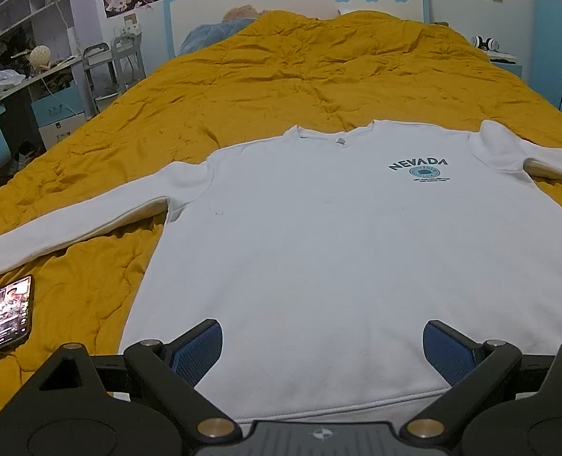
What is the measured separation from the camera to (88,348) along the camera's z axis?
274 mm

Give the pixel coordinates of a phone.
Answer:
[9, 314]

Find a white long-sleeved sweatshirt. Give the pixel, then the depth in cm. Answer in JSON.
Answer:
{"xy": [358, 245], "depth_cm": 33.9}

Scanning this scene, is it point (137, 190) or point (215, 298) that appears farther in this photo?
point (137, 190)

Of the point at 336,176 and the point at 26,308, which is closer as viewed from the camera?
the point at 26,308

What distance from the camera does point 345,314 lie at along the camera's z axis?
27.3 cm

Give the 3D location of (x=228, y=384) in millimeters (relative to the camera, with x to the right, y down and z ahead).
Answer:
(-39, 109, 232)

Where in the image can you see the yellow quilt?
(320, 78)

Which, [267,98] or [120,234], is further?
[267,98]

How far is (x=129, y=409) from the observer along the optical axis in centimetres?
6.2

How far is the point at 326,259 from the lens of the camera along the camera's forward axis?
331mm

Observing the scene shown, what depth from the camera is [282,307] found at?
0.945ft

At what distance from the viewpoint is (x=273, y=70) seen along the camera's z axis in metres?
1.227

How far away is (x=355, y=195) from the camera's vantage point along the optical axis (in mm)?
453

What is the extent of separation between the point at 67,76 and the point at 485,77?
2152 millimetres

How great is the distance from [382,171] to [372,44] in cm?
111.6

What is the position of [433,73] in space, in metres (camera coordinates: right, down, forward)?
(0.495, -0.524, 1.031)

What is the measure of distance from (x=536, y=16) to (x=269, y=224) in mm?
2410

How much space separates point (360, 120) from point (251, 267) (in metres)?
0.493

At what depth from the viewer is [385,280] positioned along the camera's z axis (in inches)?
11.71
